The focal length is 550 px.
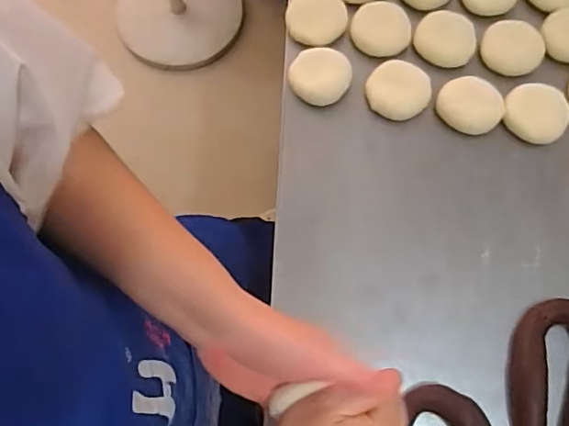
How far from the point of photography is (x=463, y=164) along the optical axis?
0.590 m

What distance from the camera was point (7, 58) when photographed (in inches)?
9.97

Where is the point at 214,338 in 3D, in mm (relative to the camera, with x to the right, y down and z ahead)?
(-47, 85, 370)

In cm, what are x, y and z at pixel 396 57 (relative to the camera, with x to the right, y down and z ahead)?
(12.6, -17.6, 62.1)

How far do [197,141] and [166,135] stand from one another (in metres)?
0.121

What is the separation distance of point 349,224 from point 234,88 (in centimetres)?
145.8

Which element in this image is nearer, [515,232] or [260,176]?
[515,232]

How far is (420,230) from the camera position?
1.890 feet

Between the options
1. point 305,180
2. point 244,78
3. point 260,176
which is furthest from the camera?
point 260,176

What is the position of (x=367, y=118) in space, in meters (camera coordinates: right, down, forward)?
(0.092, -0.104, 0.607)

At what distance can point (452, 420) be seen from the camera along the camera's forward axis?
49.5 centimetres

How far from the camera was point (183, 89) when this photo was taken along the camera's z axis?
77.30 inches

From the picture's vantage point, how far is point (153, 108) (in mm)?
2030

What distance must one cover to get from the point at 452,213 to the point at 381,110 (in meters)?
0.136

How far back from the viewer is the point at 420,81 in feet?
1.953

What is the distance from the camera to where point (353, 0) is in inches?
25.77

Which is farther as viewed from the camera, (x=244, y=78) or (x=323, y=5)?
(x=244, y=78)

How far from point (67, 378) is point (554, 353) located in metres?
0.445

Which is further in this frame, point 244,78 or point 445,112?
point 244,78

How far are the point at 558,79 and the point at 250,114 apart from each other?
149.0 cm

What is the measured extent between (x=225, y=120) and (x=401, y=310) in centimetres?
160.2

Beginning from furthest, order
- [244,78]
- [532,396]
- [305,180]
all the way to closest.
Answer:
[244,78] → [305,180] → [532,396]

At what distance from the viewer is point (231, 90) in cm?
195.1
